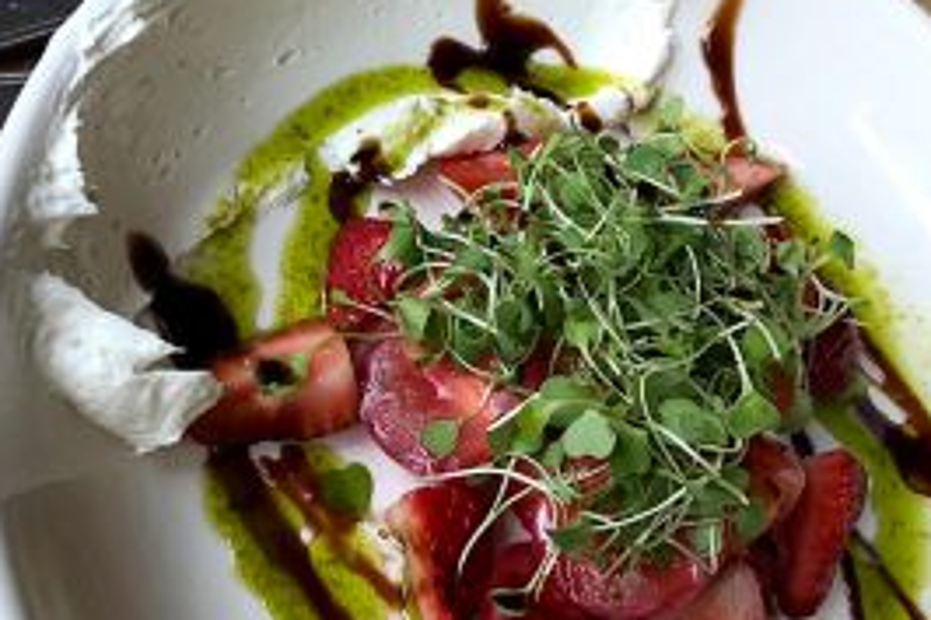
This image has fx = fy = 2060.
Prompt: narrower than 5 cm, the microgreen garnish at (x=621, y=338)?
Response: Nope.

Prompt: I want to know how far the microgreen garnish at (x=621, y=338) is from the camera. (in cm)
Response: 38.7 cm.

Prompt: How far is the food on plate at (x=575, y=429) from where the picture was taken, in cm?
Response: 37.0 cm.

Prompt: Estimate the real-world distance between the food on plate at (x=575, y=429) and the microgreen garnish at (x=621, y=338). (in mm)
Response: 24 mm.

